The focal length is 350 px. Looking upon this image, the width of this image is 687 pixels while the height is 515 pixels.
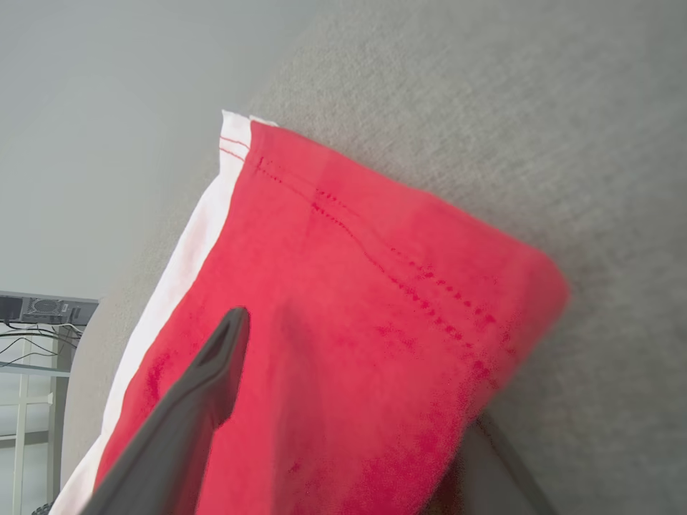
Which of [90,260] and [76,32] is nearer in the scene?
[76,32]

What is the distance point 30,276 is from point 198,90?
0.604 metres

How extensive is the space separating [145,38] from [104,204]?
1.061ft

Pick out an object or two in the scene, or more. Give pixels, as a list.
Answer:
- garment [359,286]

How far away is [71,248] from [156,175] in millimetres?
285

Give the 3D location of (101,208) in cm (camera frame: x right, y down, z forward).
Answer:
(-43.1, -8.9, 60.2)

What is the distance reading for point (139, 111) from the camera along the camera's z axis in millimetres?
467

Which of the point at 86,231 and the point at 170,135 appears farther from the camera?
the point at 86,231

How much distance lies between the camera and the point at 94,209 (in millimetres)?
601

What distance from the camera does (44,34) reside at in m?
0.362

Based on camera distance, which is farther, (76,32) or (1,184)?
(1,184)

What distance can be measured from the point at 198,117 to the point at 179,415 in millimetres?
519

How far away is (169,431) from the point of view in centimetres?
6.2

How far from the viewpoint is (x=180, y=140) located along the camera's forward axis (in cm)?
52.5

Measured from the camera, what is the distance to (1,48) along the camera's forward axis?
0.359m

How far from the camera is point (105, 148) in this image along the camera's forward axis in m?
0.502

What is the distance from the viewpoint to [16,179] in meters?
0.503

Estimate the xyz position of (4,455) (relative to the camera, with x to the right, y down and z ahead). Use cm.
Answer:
(-149.1, 87.0, 132.7)
